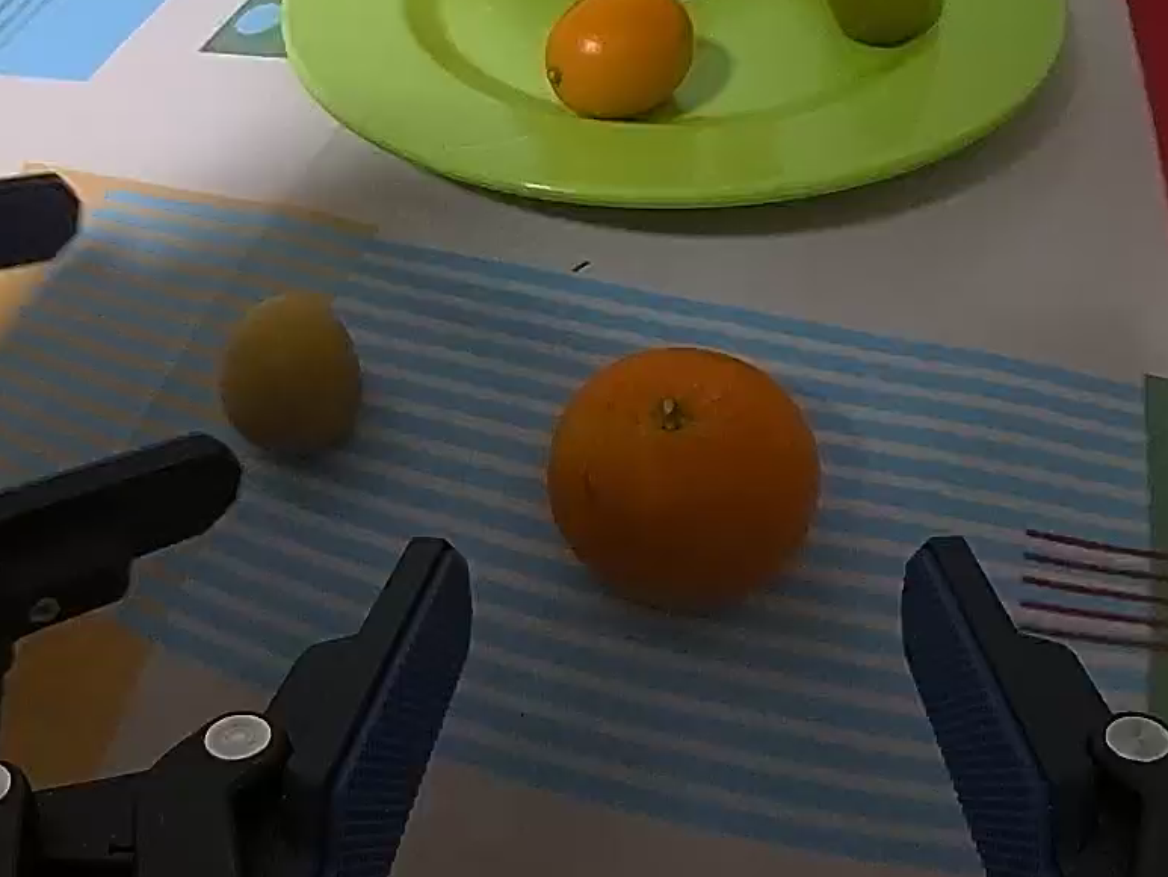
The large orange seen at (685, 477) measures 4 centimetres across.
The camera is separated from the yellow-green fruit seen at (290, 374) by 15 centimetres.
